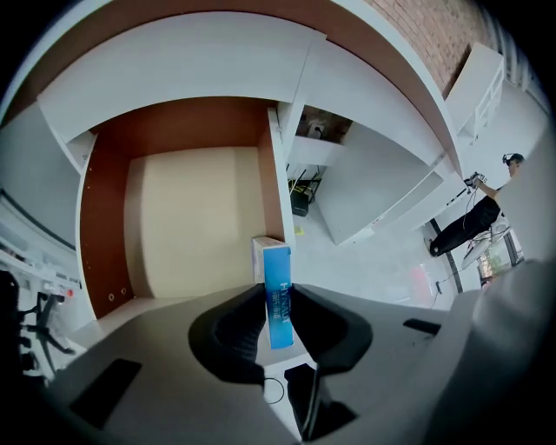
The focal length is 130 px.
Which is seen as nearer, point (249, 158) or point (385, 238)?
point (249, 158)

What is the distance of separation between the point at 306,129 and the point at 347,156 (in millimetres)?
296

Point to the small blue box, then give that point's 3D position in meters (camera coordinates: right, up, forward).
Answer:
(278, 269), at (-0.001, -0.039, 0.105)

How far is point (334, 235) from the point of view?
86.7 cm

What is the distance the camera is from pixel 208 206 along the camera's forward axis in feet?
0.689

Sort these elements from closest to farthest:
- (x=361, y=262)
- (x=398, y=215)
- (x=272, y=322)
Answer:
(x=272, y=322) → (x=398, y=215) → (x=361, y=262)

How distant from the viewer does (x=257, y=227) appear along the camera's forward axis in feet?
0.747

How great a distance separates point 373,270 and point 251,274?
41.84 inches

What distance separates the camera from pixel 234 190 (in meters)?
0.224

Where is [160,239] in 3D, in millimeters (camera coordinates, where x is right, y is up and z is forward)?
(-208, -29, 181)

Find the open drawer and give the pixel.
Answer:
(191, 227)

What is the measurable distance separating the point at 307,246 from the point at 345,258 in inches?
12.05

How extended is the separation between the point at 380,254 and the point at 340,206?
2.104 feet

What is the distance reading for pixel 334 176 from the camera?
2.659 ft

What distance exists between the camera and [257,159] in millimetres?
237

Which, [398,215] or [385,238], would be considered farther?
[385,238]

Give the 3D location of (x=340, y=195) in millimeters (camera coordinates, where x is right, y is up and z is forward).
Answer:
(382, 171, 786)

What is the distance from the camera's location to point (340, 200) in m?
0.793

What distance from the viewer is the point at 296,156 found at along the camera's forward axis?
73.1 cm
